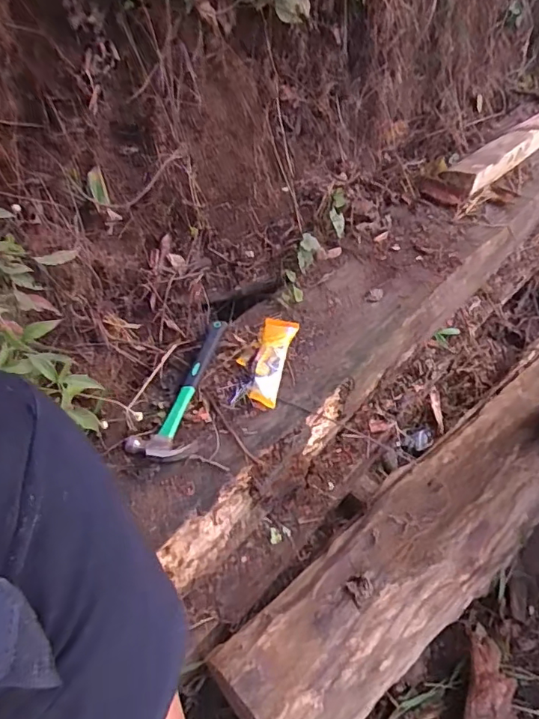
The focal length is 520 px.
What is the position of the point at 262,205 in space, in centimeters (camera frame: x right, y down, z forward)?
(-1.5, -32.0, 108.5)

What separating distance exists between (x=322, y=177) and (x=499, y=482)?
0.73 meters

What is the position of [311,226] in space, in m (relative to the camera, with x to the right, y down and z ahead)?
(0.086, -0.276, 1.084)

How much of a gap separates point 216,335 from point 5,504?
701 mm

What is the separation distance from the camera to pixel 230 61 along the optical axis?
0.98 metres

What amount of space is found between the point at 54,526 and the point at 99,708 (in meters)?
0.10

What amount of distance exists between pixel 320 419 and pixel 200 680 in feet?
1.36

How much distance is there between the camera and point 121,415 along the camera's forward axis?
0.77 meters

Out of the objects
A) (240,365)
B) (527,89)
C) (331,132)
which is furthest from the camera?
(527,89)

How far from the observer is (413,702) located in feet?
2.56

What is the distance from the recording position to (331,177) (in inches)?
45.88

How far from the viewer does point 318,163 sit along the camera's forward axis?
1207 millimetres

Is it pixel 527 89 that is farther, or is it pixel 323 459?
pixel 527 89

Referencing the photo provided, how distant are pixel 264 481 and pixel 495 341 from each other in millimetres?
876

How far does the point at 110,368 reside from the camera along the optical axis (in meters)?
0.85

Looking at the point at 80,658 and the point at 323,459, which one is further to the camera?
the point at 323,459

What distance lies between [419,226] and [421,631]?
0.82 metres

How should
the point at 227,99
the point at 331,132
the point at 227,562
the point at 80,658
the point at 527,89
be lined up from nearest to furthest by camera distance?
the point at 80,658 → the point at 227,562 → the point at 227,99 → the point at 331,132 → the point at 527,89

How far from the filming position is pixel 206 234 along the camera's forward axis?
95.8cm

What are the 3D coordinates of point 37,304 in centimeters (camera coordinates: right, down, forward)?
(-27.0, -6.4, 60.5)

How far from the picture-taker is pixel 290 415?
80.3 centimetres

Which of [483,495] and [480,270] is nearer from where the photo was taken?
[483,495]

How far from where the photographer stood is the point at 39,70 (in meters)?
0.76
